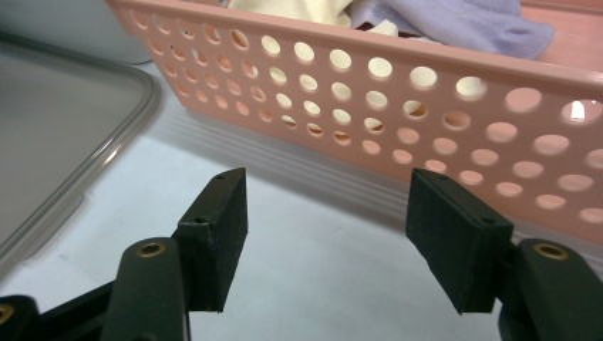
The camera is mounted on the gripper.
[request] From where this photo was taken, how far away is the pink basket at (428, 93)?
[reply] 10.7 cm.
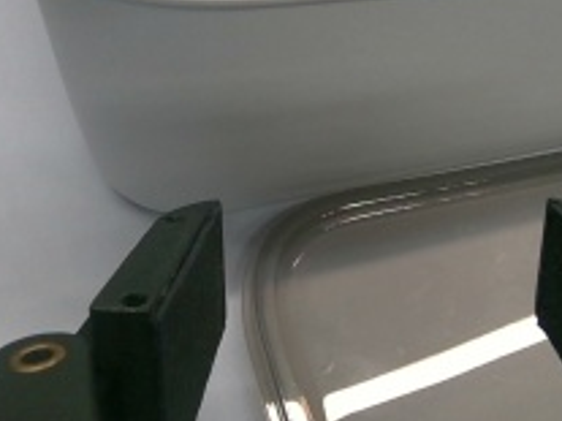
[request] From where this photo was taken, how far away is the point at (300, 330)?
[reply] 15.3 cm.
